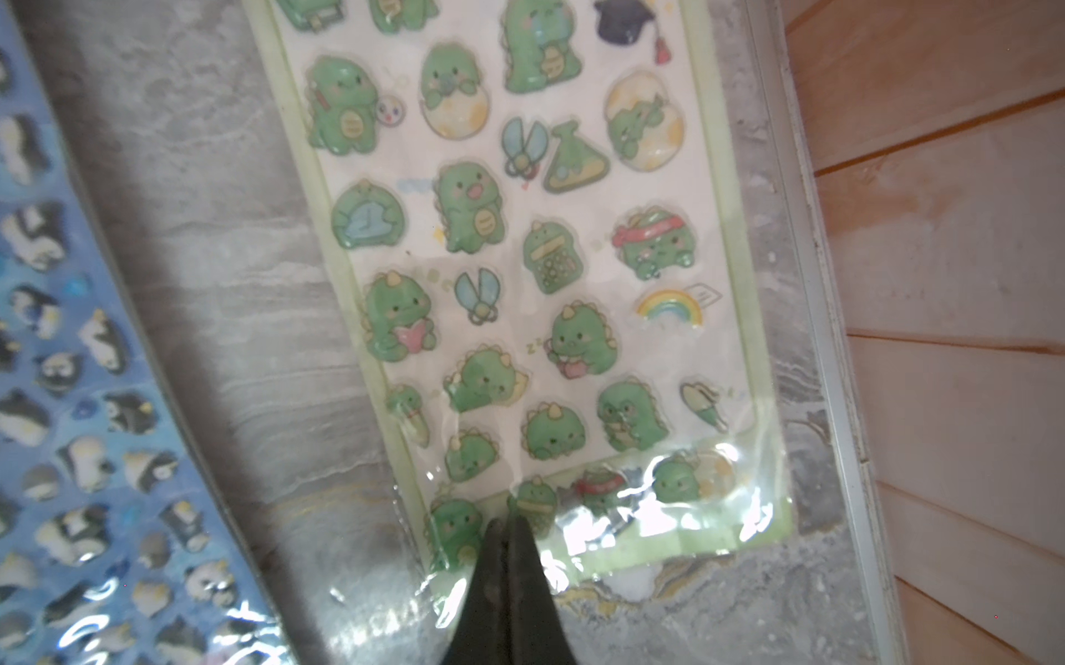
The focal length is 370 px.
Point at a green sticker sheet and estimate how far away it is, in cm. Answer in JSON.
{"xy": [518, 259], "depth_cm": 9.2}
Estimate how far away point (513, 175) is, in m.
0.091
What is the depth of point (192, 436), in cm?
8.6
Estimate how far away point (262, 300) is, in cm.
8.6
